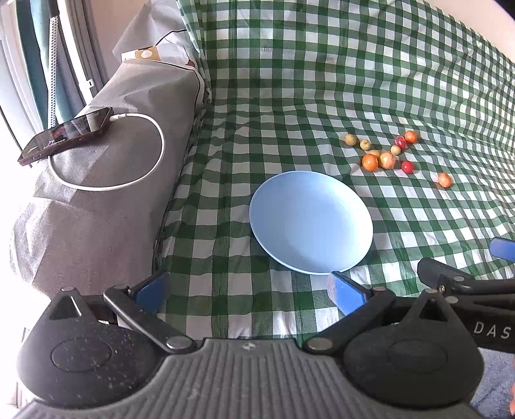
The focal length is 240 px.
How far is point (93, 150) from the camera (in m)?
0.235
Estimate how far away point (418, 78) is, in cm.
50.6
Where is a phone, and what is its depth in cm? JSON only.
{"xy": [66, 135], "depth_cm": 23.0}
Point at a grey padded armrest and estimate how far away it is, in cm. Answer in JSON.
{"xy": [97, 193], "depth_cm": 21.2}
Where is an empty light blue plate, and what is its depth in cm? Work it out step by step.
Pixel: (311, 222)
Edge pixels: (253, 194), (368, 251)
Size in pixels = √((368 - 253)² + (251 - 194)²) = 128 px
Actual size ≈ 19.2 cm
Depth = focal length × actual size / size in pixels = 240 × 19.2 / 128 = 36.0 cm
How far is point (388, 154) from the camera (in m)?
0.432
